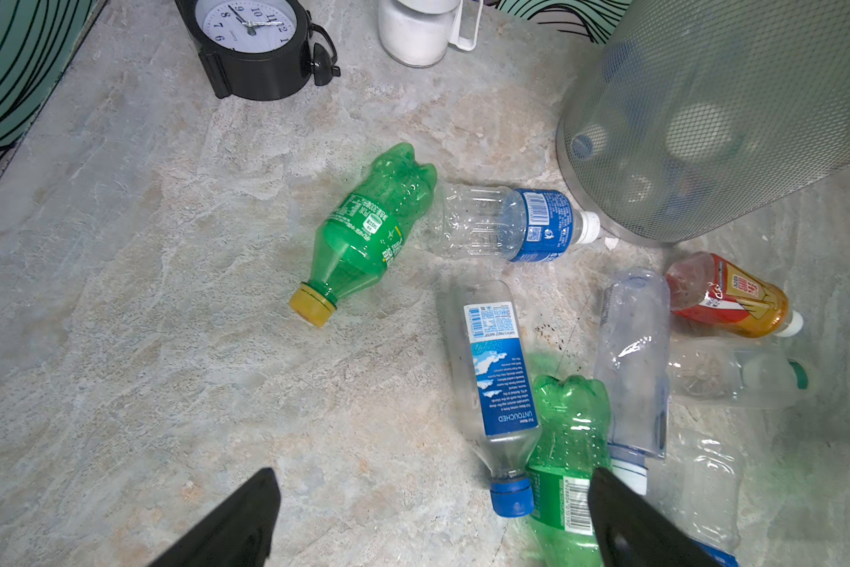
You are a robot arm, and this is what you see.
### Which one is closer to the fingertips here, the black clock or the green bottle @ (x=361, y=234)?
The green bottle

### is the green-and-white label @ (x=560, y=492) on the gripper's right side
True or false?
True

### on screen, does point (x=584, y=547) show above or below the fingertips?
Below

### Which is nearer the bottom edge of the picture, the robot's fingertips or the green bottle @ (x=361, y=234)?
The robot's fingertips

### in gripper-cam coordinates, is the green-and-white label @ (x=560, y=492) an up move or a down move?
Down

